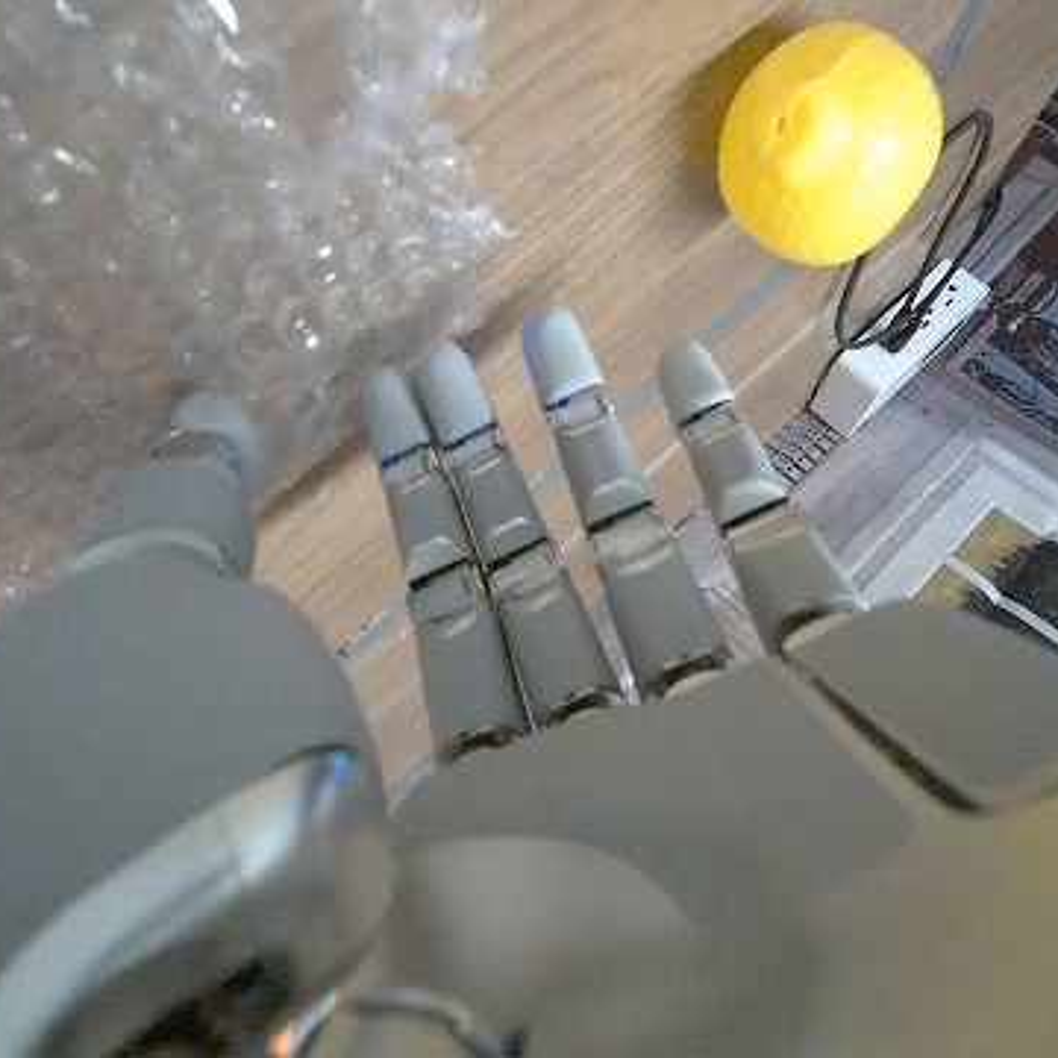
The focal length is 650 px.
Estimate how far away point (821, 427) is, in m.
0.591
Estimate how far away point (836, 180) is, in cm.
18.1
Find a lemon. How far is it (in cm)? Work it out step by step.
Pixel: (833, 116)
Opposite edges: (755, 67), (900, 213)
Span in the image = √((900 - 755)² + (213 - 67)²) = 206 px
True span ≈ 5.7 cm
Distance from the camera = focal length × true span / span in the image = 650 × 5.7 / 206 = 18.0 cm
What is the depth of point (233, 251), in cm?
12.6
